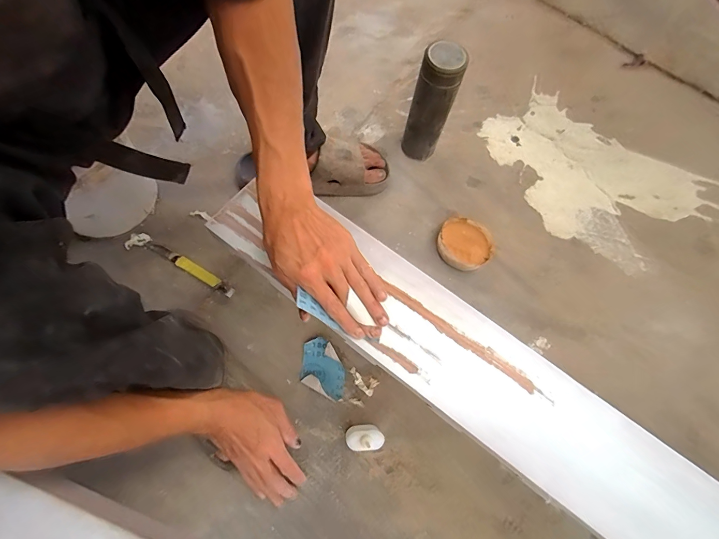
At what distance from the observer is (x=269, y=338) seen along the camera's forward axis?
1.928ft

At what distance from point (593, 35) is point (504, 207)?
56.4 cm

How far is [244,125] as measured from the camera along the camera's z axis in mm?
716

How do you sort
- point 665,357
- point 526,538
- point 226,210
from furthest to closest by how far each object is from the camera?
1. point 665,357
2. point 526,538
3. point 226,210

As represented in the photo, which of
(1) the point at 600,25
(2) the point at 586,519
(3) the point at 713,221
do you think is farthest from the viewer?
(1) the point at 600,25

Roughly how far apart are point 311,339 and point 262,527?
0.264 meters

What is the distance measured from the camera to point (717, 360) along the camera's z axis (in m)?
0.605

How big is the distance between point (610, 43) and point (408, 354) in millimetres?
962

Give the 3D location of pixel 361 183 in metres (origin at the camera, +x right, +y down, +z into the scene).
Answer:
(0.002, -0.159, 0.668)

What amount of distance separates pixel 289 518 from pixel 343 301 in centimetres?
34.0

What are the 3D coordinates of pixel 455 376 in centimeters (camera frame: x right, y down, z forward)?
(10.7, 11.9, 40.0)

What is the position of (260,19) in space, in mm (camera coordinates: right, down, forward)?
(-86, -217, 311)

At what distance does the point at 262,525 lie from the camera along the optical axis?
19.54 inches

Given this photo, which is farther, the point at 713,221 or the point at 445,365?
the point at 713,221

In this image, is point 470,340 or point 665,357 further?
point 665,357

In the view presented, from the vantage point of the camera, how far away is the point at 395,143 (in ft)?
2.420

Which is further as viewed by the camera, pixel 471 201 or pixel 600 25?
pixel 600 25

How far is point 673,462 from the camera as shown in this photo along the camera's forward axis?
37.2cm

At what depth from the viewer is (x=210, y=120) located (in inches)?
28.70

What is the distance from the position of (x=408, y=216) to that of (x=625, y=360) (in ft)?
1.443

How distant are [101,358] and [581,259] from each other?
0.723 metres

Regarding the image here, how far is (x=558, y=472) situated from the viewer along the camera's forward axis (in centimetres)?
36.5

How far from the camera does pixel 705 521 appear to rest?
0.354 meters
